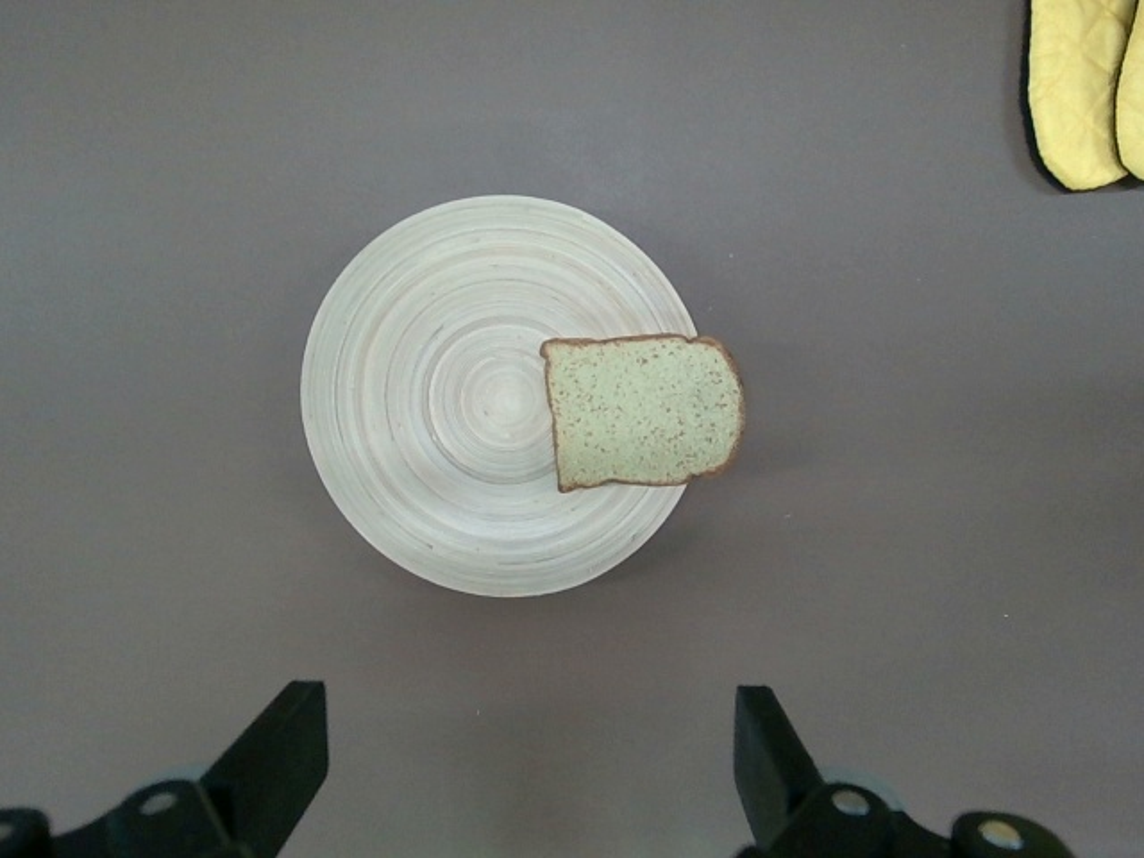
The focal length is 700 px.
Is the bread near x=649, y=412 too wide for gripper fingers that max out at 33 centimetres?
No.
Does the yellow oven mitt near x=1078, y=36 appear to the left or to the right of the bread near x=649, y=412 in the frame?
Right.
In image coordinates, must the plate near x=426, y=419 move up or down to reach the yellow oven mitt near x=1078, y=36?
Up.
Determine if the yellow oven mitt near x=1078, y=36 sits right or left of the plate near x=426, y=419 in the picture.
Right.
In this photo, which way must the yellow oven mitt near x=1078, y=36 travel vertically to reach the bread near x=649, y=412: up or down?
Down.
